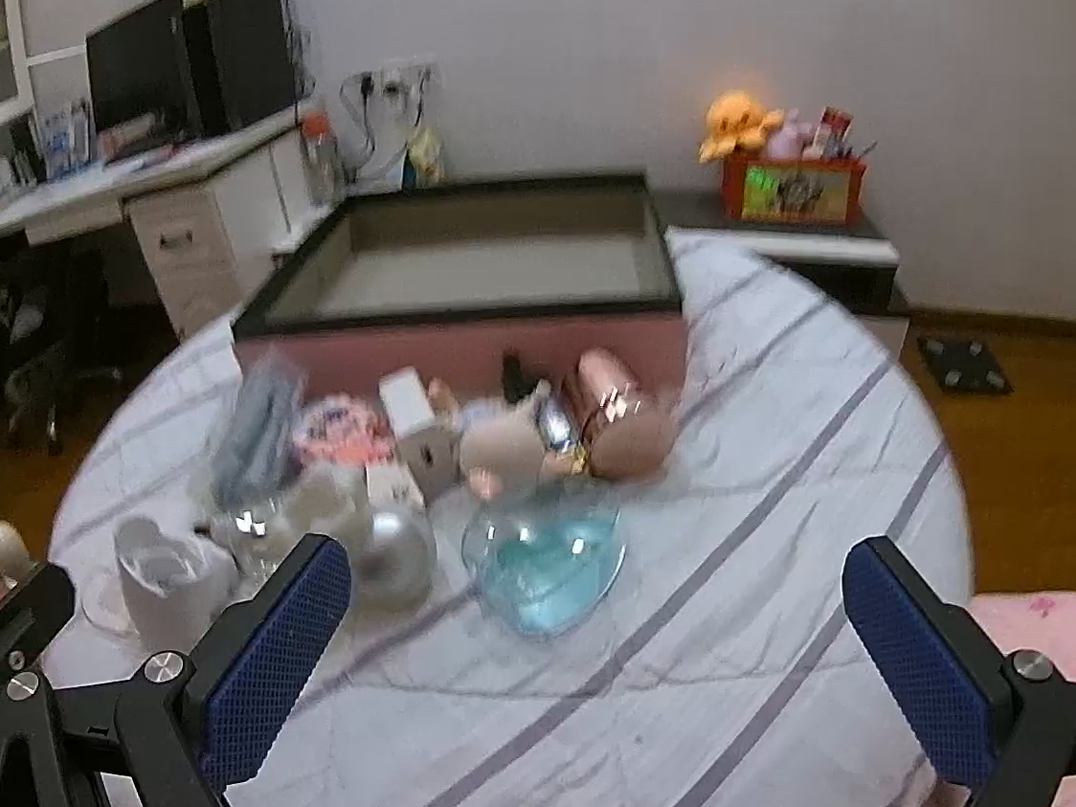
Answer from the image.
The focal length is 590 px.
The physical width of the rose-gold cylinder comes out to 37 mm.
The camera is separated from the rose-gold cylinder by 272 mm.
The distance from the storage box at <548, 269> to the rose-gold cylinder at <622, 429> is 227 mm.
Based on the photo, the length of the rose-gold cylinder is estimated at 66 mm.
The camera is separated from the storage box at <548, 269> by 465 mm.
